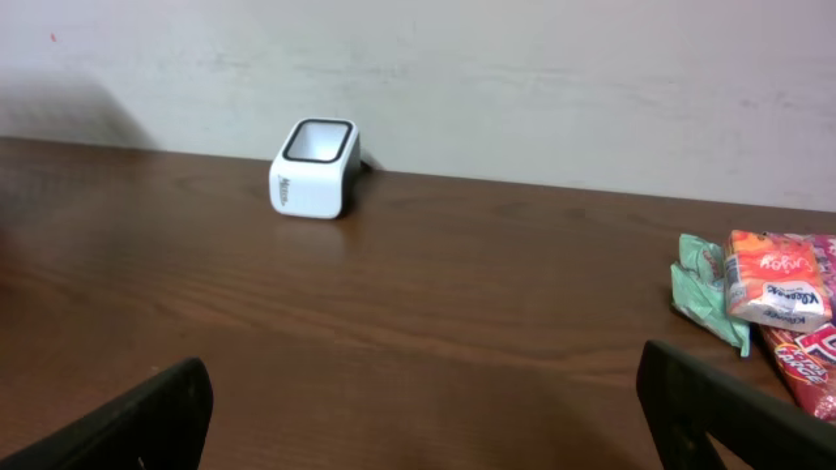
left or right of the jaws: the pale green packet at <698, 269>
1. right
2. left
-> 1. right
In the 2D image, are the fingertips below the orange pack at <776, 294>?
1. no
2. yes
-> 2. yes
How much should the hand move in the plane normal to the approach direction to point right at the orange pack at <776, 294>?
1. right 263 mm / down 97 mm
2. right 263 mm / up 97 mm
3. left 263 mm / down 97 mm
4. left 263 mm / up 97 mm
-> 1. right 263 mm / down 97 mm
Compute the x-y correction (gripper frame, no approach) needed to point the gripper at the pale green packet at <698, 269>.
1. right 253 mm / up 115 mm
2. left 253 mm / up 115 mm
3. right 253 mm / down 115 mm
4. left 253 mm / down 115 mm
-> 3. right 253 mm / down 115 mm
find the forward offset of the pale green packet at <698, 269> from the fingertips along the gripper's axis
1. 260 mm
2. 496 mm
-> 1. 260 mm
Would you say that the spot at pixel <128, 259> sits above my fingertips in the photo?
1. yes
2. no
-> 1. yes
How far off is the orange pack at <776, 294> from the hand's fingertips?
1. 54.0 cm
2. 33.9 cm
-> 2. 33.9 cm
